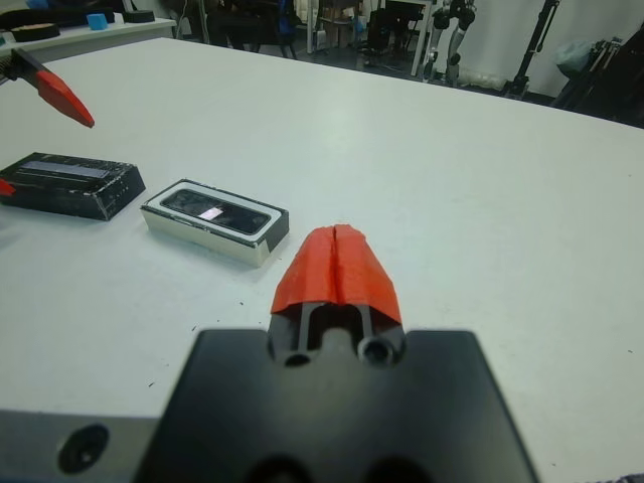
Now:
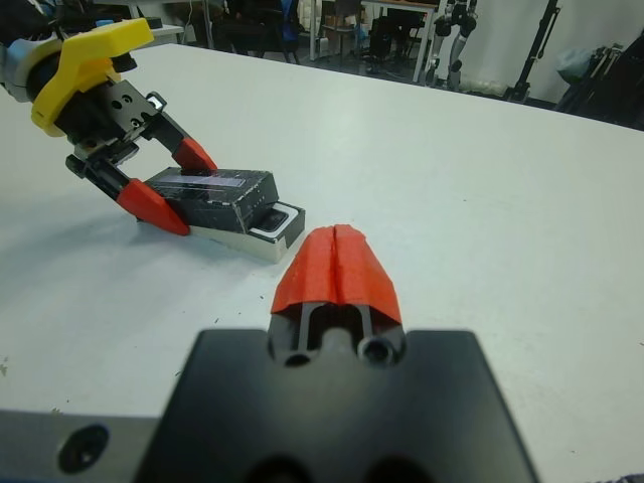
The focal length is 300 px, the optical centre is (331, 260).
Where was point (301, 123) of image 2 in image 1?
[293, 119]
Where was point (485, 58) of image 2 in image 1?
[484, 52]
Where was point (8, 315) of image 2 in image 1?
out of view
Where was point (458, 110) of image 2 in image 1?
[454, 106]
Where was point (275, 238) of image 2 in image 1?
[255, 242]
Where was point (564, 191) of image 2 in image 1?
[560, 190]
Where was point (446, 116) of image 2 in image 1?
[441, 112]
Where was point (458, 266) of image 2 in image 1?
[449, 269]
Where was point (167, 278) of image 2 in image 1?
[147, 283]
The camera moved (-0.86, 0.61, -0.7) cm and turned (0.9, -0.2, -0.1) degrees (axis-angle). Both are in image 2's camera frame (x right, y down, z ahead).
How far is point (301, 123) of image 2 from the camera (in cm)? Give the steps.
Same point in image 1: (293, 119)
Lens distortion: small
Corrected for the turn = (293, 119) rotated by (-0.9, 0.2, 0.1) degrees = (295, 125)
Parallax in x = 295 − 301 = -6 px, too small to triangulate
Estimated depth ≈ 42.0 cm
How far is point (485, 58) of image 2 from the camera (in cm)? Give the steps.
Same point in image 1: (484, 52)
Lens distortion: small
Corrected for the turn = (484, 52) rotated by (-0.9, 0.2, 0.1) degrees = (484, 59)
Parallax in x = 484 − 485 = -1 px, too small to triangulate
Estimated depth ≈ 283.2 cm
